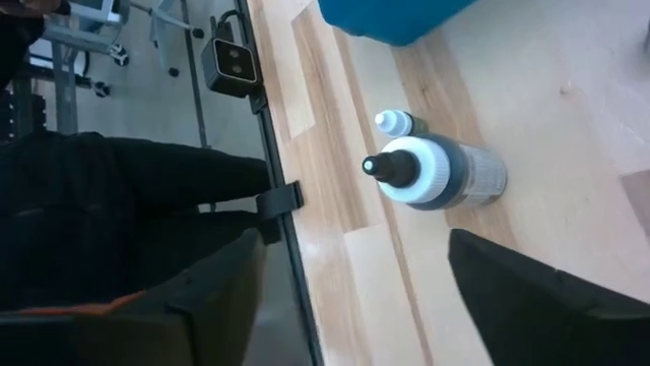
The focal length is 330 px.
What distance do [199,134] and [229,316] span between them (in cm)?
220.4

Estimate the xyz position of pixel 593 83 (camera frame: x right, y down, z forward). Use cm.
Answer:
(13.9, -5.3, 17.0)

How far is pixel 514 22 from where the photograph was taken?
195mm

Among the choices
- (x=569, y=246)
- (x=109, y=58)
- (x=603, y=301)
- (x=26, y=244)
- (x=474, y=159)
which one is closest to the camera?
(x=603, y=301)

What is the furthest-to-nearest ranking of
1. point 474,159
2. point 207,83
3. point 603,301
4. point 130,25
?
point 130,25, point 207,83, point 474,159, point 603,301

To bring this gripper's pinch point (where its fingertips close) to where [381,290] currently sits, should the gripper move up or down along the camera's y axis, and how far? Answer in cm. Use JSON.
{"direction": "down", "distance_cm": 6.1}

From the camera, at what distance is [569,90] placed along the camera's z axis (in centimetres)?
17.7

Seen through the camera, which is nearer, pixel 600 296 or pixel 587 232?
pixel 600 296

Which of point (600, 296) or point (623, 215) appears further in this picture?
point (623, 215)

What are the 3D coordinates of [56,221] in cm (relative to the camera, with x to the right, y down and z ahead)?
(-44.1, 5.8, 53.5)

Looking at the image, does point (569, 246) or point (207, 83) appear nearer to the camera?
point (569, 246)

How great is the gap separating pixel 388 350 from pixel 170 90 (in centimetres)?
260.3

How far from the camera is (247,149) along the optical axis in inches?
69.62

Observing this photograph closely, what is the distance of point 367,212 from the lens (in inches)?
10.27

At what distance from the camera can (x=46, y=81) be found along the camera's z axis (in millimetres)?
3172

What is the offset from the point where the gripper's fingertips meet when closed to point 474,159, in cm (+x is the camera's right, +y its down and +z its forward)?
(5.9, -3.1, 4.6)

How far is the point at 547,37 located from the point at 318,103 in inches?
6.87

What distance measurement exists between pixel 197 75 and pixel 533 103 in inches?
89.65

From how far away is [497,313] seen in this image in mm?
82

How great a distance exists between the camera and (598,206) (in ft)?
0.550

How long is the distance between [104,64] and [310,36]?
4.062m

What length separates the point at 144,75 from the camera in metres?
2.732

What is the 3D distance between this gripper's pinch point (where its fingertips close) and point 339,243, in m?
0.172

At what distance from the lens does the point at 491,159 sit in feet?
0.589

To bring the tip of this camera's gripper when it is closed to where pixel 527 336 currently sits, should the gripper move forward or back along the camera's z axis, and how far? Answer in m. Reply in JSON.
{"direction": "back", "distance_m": 0.038}

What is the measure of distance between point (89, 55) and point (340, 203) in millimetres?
4567

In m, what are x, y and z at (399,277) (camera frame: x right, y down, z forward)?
(0.054, 0.067, 0.241)
